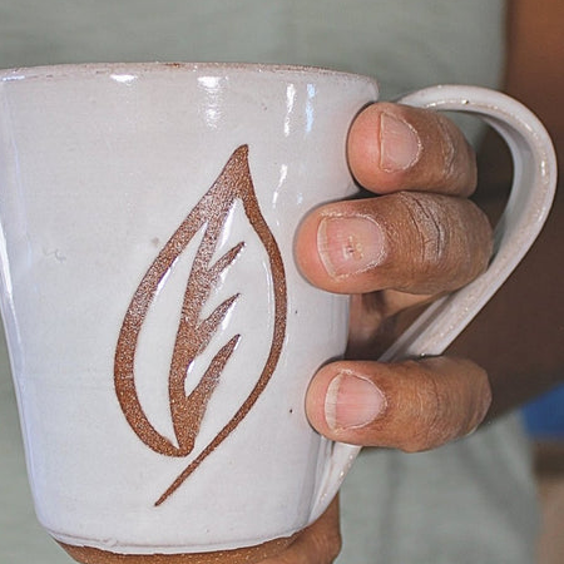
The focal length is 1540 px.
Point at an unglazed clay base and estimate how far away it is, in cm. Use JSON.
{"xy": [178, 558], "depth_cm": 31.8}
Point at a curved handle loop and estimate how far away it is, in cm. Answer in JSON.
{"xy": [505, 236], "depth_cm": 34.6}
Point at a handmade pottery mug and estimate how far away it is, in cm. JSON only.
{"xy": [186, 290], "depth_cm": 30.3}
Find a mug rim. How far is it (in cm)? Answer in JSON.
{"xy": [159, 65], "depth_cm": 29.3}
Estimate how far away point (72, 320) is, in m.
0.307
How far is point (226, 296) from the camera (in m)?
0.305
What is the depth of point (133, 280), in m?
0.301
